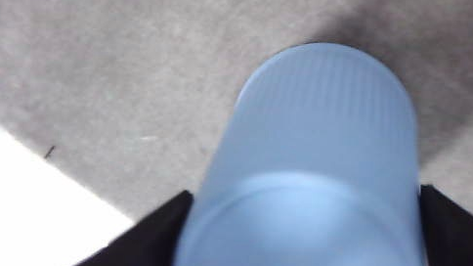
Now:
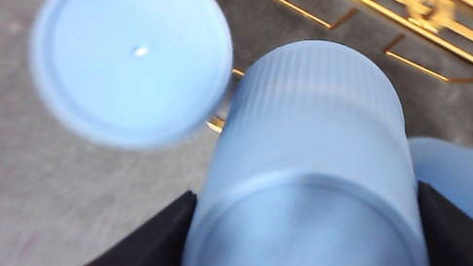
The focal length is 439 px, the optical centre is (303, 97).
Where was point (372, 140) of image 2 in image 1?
moved
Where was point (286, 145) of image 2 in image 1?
moved
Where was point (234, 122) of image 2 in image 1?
moved
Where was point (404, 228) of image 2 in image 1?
moved
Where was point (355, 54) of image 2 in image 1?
moved
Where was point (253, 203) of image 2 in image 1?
moved
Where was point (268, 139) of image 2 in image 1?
moved
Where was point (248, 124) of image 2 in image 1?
moved
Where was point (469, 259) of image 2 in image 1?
on the gripper
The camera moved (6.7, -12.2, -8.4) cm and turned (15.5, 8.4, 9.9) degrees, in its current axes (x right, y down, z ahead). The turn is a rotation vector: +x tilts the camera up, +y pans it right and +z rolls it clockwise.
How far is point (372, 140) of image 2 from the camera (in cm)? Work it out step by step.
Match in image 1: it moved, so can't triangulate
Depth ≈ 10.8 cm
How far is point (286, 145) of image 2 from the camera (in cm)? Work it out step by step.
Match in image 1: it moved, so can't triangulate
Depth ≈ 9.9 cm
